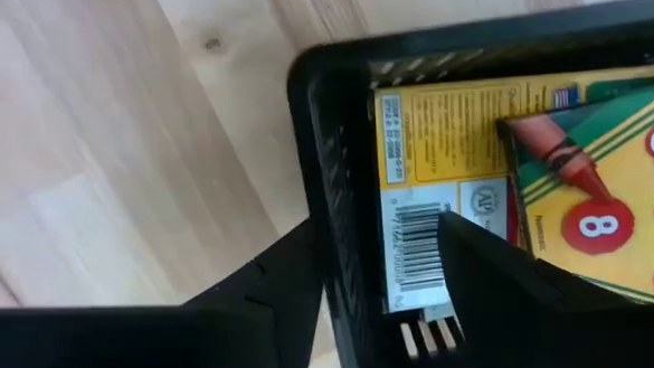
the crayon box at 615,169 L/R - right
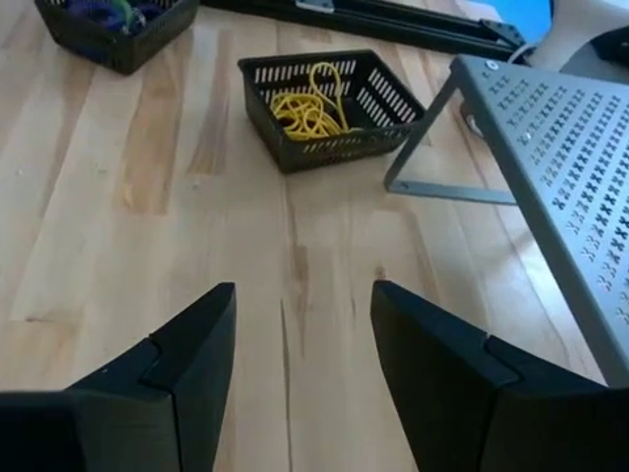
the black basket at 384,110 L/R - right
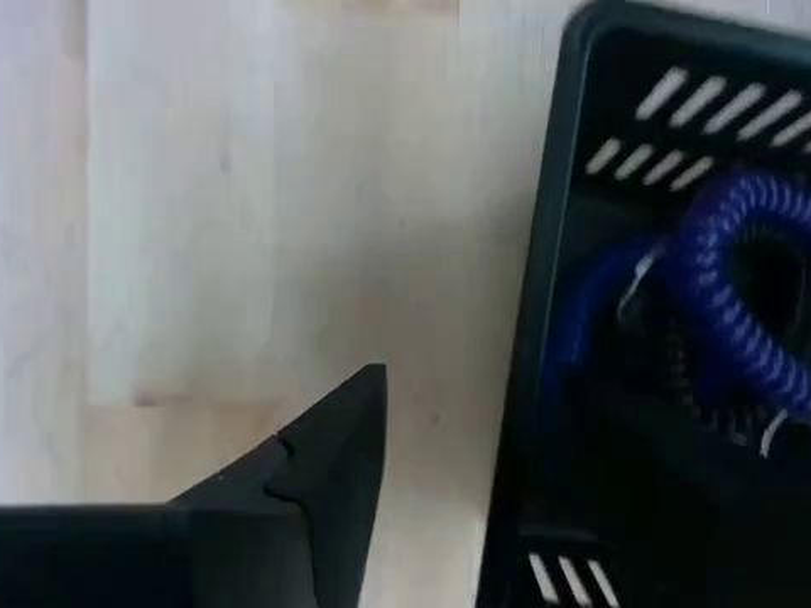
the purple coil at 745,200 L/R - right
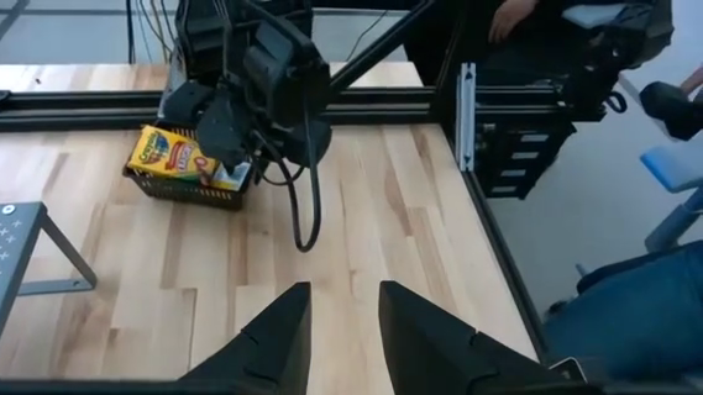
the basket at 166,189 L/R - left
